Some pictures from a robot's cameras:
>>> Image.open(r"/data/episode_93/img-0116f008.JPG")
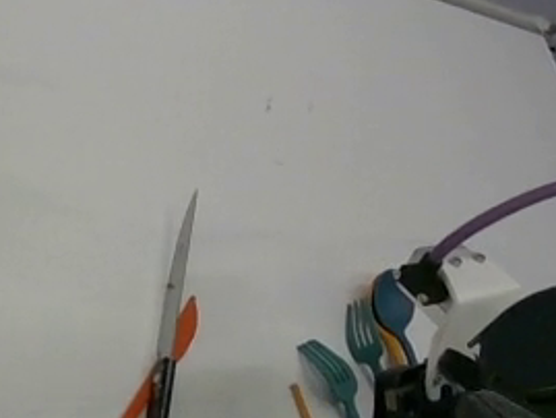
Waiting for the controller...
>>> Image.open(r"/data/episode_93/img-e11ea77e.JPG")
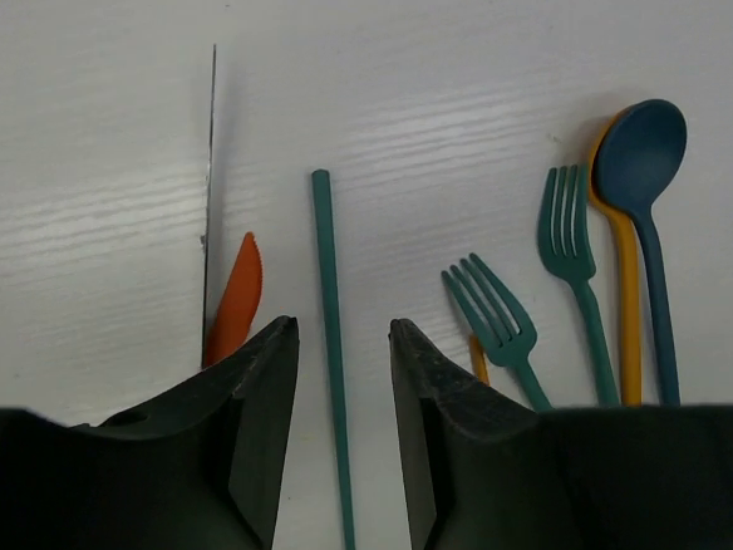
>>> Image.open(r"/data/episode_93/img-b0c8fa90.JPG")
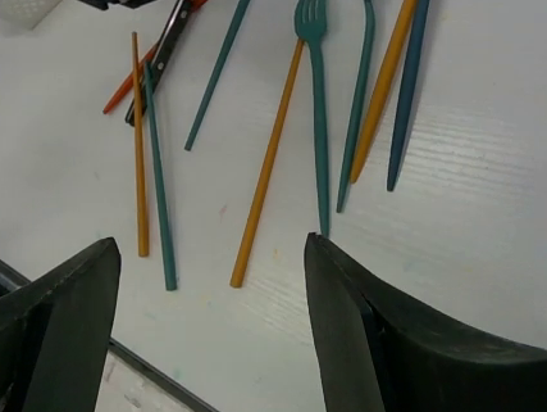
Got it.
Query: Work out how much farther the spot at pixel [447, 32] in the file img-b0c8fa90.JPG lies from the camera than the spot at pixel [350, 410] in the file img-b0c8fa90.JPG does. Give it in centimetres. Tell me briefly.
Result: Close to 19.4 cm.
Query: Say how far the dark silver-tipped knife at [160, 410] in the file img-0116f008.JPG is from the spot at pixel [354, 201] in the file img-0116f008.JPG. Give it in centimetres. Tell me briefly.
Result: approx 26.2 cm
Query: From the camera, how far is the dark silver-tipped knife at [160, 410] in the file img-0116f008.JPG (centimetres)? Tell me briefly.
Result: Maybe 43.3 cm.
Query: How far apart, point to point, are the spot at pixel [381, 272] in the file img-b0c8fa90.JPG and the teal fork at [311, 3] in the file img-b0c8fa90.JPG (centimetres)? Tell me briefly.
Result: approx 17.9 cm
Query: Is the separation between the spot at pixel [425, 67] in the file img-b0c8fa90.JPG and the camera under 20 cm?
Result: No.
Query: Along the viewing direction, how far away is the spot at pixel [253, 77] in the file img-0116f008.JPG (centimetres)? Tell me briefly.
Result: About 64.0 cm.
